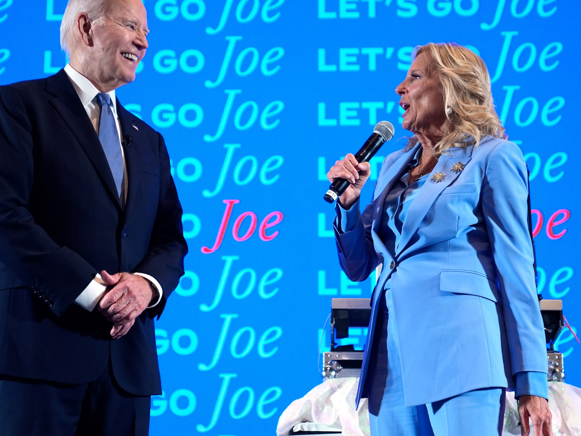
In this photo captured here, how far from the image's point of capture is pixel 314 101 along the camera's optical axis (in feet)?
12.5

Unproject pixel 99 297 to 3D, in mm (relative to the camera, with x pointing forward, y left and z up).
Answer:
(1496, 425, -177)

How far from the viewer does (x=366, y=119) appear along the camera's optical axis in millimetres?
3767

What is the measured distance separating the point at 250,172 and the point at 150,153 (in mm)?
1869

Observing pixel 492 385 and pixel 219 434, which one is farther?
pixel 219 434

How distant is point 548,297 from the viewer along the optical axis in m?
3.52

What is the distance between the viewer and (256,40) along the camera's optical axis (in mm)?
3834

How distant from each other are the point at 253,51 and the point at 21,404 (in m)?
2.78

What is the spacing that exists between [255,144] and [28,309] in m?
2.39

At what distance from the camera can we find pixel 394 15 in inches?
151

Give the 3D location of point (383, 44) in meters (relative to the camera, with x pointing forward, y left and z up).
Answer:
(3.82, -0.52, 0.98)

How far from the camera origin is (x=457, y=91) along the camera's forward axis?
175 cm

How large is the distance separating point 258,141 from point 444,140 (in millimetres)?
2151

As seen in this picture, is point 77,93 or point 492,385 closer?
point 492,385

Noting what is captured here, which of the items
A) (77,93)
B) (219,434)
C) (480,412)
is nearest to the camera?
(480,412)

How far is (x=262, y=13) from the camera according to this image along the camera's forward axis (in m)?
3.86

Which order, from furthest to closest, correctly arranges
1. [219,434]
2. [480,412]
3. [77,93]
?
[219,434] → [77,93] → [480,412]

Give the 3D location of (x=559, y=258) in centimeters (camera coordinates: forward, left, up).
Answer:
(361, -143, -22)

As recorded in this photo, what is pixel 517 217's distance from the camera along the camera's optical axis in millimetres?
1515

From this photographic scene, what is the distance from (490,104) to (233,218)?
2094 millimetres

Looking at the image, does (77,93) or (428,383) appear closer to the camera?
(428,383)

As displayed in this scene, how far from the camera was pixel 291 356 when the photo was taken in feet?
11.7

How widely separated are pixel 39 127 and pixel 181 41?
7.74 ft
